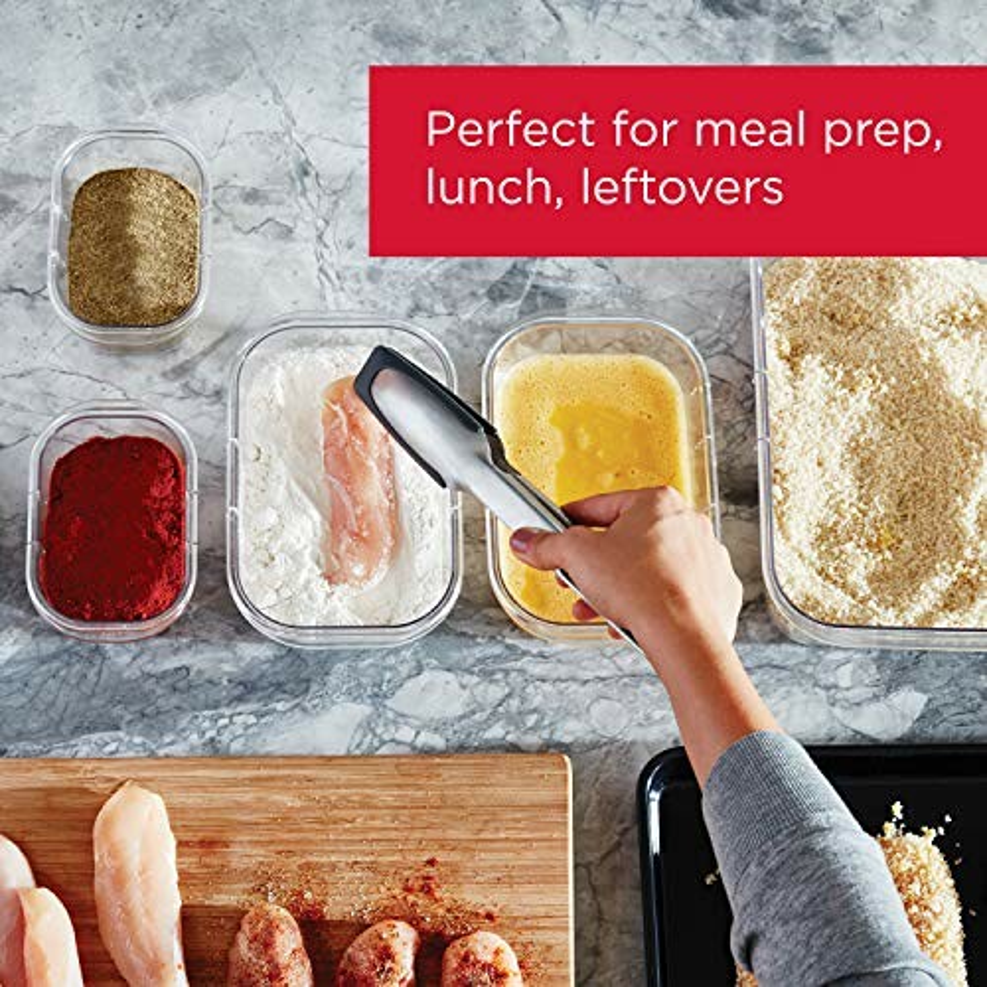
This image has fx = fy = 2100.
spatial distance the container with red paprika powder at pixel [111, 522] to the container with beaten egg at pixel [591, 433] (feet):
0.9
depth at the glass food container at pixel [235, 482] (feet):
4.0
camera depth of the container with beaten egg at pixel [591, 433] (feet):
4.2
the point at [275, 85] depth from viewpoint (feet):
4.5
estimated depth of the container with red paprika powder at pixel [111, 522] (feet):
4.0
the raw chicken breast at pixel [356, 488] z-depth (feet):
4.0
